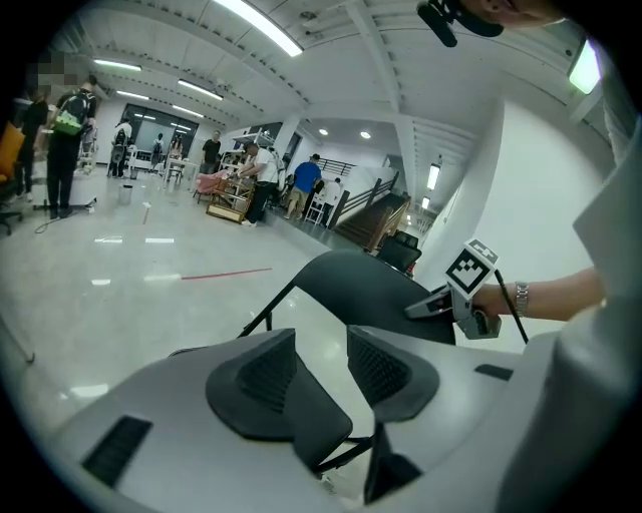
Q: What's the camera depth reading for the surface at [258, 212]?
A: Approximately 9.0ft.
Q: Looking at this photo, is the surface at [281, 241] or the surface at [318, 312] farther from where the picture was taken?
A: The surface at [281, 241] is deeper.
Q: From where this photo was taken, how far away is the surface at [264, 170]?
A: About 7.7ft.
Q: Find the distance between the surface at [374, 118] and the camera.
A: The surface at [374, 118] sits about 6.4ft away.
Q: How far into the scene is the surface at [311, 253], counting from the camera?
A: Roughly 8.6ft from the viewpoint.
Q: What is the distance between the camera and the surface at [405, 146]?
A: 7.8ft, roughly.
Q: How far do you reckon the surface at [311, 253] is from the surface at [258, 212]?
A: It's about 4.3ft.
Q: What's the 3D distance the surface at [405, 146] to the surface at [318, 312]?
A: About 10.8ft, straight-line.
